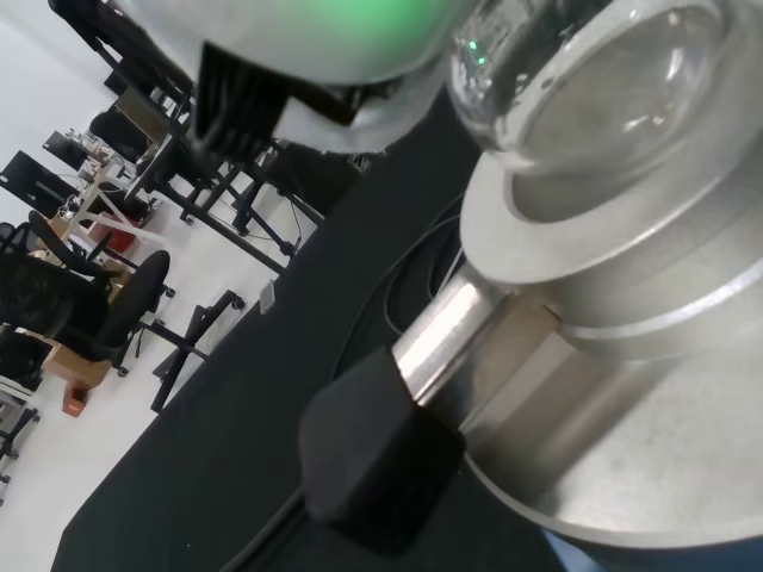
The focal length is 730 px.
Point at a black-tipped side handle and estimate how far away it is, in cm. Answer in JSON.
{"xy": [376, 459], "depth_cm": 13.6}
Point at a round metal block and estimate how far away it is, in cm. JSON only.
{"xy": [644, 298], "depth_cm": 11.9}
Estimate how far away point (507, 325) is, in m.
0.137
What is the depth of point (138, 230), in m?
4.713
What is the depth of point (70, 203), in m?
4.908
